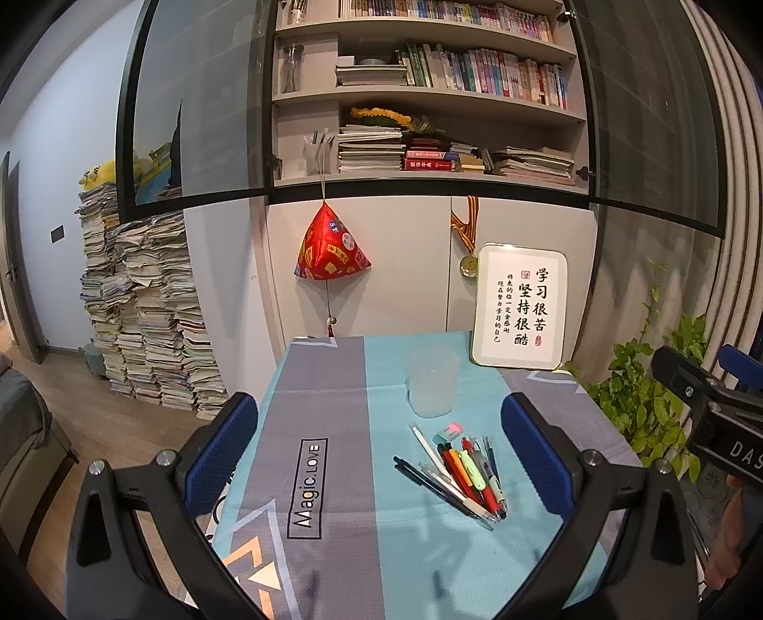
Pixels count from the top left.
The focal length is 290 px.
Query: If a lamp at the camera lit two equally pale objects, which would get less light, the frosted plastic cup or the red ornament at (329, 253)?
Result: The red ornament.
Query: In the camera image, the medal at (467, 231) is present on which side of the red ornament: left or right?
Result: Right.
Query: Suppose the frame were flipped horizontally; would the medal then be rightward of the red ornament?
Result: No.
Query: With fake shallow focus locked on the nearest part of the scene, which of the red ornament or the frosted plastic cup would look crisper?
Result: The frosted plastic cup.
